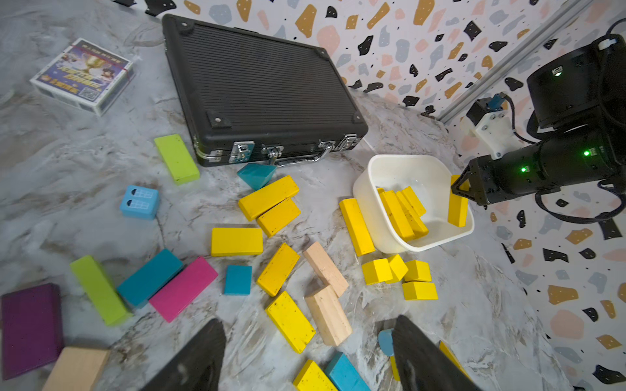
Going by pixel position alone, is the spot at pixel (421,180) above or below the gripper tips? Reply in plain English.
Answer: In the picture, the spot at pixel (421,180) is above the gripper tips.
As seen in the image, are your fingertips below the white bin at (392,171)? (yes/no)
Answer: Yes.
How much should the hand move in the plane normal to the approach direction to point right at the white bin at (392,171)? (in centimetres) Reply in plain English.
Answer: The alignment correction needed for the white bin at (392,171) in the gripper frame is 17.1 cm to the right and 6.1 cm down.
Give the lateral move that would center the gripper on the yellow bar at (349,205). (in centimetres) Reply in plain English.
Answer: The side offset from the fingertips to the yellow bar at (349,205) works out to 6.7 cm to the right.
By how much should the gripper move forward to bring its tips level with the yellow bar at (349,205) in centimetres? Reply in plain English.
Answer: Looking down the gripper's axis, the fingertips are behind the yellow bar at (349,205) by 26.7 cm.
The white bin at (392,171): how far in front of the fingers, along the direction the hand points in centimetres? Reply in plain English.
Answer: The fingertips would come level with the white bin after a forward move of 36.6 cm.
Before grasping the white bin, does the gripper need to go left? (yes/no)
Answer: no
